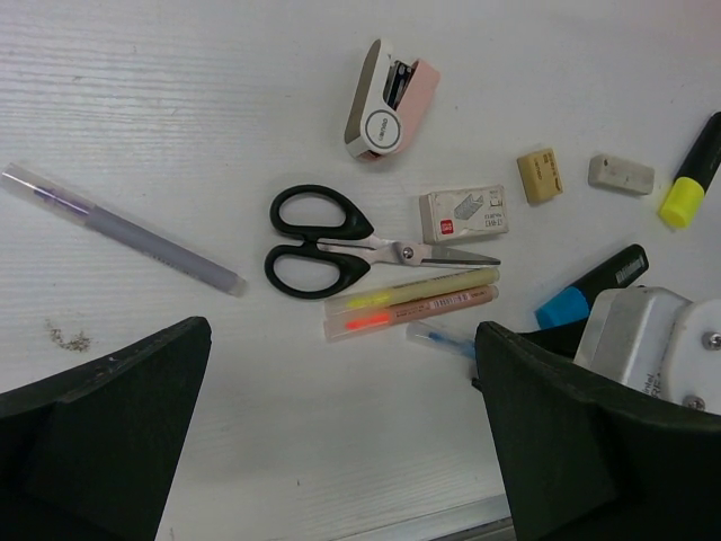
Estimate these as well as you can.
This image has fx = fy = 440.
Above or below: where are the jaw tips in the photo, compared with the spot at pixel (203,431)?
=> above
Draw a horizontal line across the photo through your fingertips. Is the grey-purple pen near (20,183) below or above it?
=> above
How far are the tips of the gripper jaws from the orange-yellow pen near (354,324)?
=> around 113 mm
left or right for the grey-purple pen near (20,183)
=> left
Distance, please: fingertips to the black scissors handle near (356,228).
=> around 117 mm
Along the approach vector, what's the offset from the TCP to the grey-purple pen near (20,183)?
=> around 82 mm
